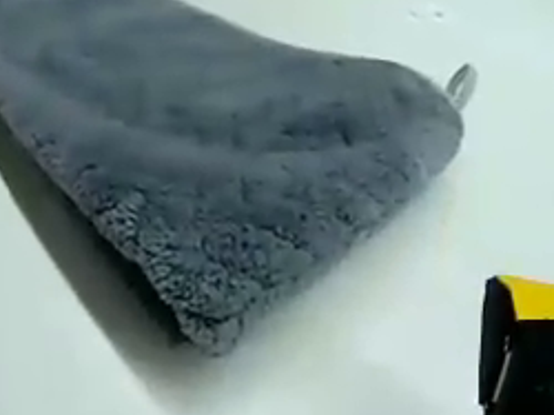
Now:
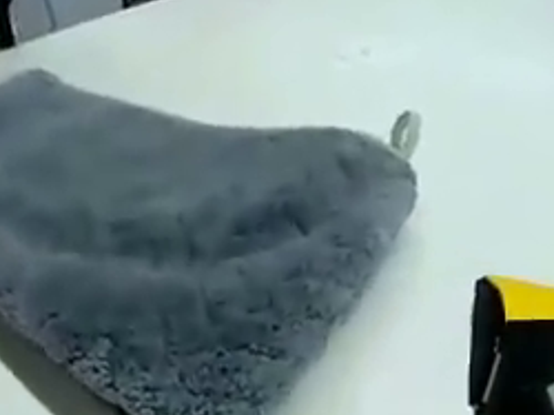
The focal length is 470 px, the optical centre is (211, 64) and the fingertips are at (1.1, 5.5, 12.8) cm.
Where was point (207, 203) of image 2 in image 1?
[261, 104]
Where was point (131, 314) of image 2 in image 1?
[168, 179]
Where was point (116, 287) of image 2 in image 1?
[158, 156]
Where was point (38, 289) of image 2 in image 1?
[81, 146]
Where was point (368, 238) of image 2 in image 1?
[408, 164]
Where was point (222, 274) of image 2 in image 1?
[263, 164]
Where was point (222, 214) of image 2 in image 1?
[274, 115]
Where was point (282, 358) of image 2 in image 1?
[304, 249]
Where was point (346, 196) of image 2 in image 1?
[396, 122]
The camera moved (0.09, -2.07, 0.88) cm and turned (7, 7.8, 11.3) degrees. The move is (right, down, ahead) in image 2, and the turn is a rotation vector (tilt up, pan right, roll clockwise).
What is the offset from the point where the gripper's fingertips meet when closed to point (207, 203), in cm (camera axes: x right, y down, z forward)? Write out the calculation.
In image 1: (261, 104)
Lens distortion: too large to triangulate
Depth by eye ≈ 21.0 cm
Right of the camera ≈ -0.2 cm
Down from the camera ≈ 6.4 cm
From the fingertips = (right, down, depth) - fingertips = (-0.2, 6.4, 21.0) - (1.1, 5.5, 12.8) = (-1.3, 0.9, 8.2) cm
Between the fingers? no
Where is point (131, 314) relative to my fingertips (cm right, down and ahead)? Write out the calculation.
In image 1: (168, 179)
Lens distortion: too large to triangulate
Depth by eye ≈ 13.3 cm
Right of the camera ≈ -2.5 cm
Down from the camera ≈ 7.9 cm
From the fingertips = (right, down, depth) - fingertips = (-2.5, 7.9, 13.3) - (1.1, 5.5, 12.8) = (-3.6, 2.4, 0.5) cm
Between the fingers? no
